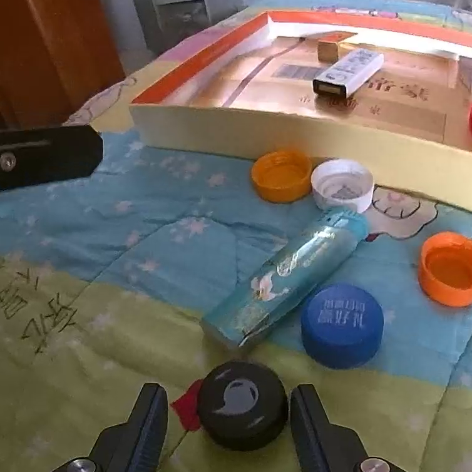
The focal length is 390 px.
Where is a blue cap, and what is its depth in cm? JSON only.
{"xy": [341, 318], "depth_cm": 12.8}
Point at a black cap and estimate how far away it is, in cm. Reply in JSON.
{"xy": [240, 397], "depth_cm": 12.1}
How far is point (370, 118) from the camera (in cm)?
21.6
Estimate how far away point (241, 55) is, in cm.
30.3
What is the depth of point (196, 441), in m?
0.13
